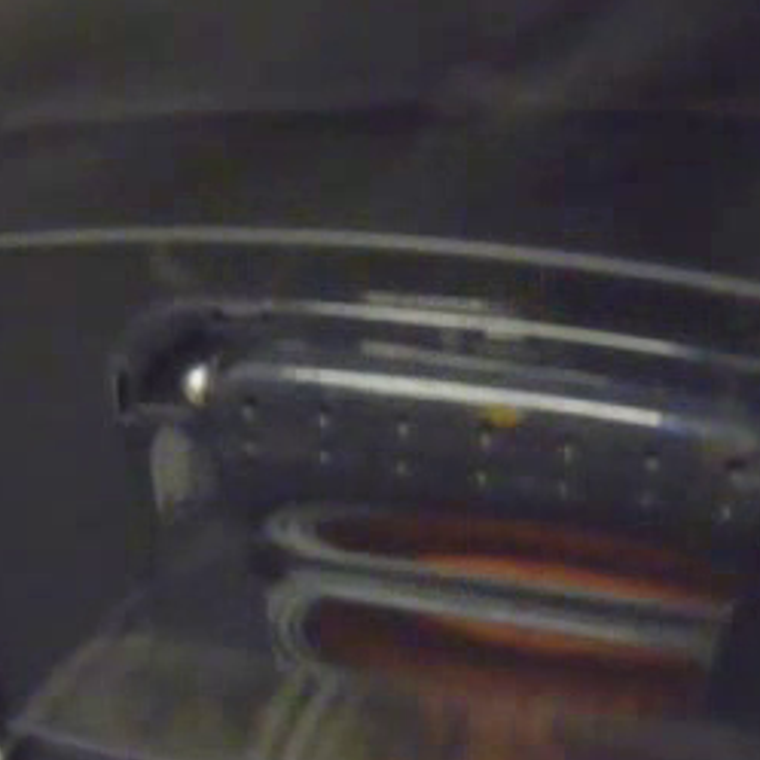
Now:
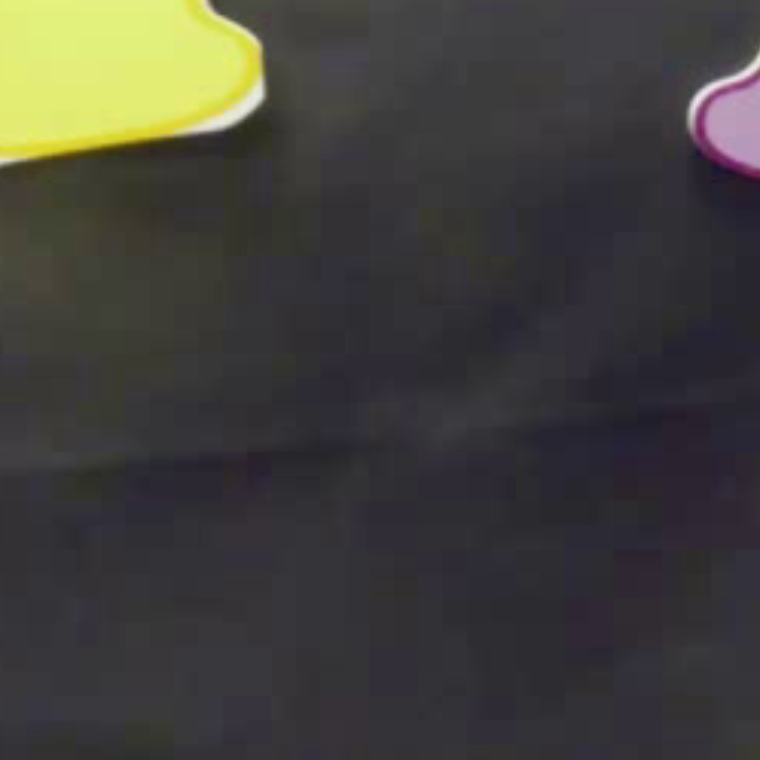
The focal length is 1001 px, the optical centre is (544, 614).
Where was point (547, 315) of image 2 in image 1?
[606, 25]
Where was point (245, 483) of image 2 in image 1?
[343, 142]
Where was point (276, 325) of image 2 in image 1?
[389, 14]
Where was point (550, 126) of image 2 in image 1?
out of view
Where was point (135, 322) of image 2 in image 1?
[277, 6]
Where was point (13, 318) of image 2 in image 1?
[177, 0]
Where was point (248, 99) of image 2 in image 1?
out of view
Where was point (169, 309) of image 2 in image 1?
out of view
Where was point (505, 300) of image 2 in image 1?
[573, 10]
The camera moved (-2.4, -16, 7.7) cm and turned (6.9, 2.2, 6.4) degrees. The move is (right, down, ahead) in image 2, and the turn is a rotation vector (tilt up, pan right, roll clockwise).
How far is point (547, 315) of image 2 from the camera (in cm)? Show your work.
Same point in image 1: (606, 25)
Lens distortion: too large to triangulate
Depth ~ 41.8 cm
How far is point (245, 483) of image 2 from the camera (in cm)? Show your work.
Same point in image 1: (343, 142)
Lens distortion: too large to triangulate
Depth ~ 45.6 cm
